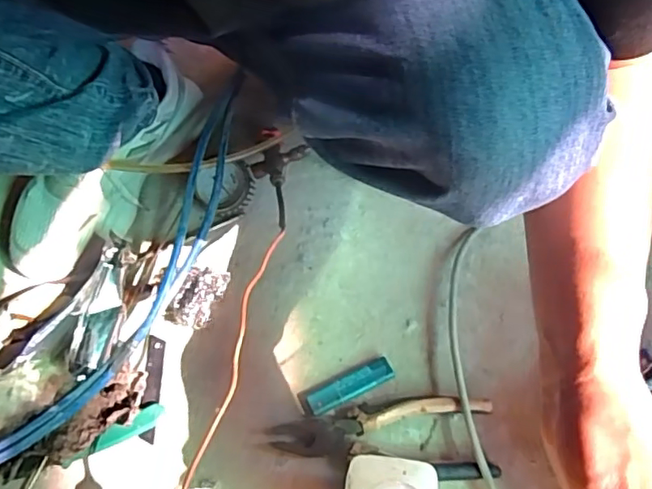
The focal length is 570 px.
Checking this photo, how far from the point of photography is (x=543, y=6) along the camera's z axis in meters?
0.26

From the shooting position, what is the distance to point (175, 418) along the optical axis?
52.7 cm

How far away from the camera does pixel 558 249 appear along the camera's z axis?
13.12 inches

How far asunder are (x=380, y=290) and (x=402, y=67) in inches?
13.42

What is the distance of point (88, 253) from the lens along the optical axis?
585 mm

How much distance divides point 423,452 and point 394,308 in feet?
0.44

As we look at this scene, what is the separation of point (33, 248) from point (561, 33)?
1.686 ft

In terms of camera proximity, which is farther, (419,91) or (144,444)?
(144,444)

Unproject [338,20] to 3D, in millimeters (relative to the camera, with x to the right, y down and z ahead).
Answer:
(7, -123, 301)

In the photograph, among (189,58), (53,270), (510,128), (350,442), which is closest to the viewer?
(510,128)

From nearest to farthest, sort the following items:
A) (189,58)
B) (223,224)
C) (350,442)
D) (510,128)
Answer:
(510,128), (350,442), (223,224), (189,58)

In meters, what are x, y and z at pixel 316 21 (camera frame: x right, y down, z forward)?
(-0.005, -0.126, 0.309)

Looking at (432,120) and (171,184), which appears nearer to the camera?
(432,120)

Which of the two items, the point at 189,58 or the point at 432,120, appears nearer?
the point at 432,120

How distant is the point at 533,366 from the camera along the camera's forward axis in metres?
0.55

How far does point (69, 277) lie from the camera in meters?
0.58

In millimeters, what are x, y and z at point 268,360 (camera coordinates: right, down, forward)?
(-54, 109, 550)

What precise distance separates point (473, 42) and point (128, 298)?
435 millimetres

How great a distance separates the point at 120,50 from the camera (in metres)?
0.55

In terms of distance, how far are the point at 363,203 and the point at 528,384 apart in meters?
0.25

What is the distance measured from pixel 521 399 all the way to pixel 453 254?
15.6cm

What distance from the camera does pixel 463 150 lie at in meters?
0.26

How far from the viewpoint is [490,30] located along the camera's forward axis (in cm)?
25.5
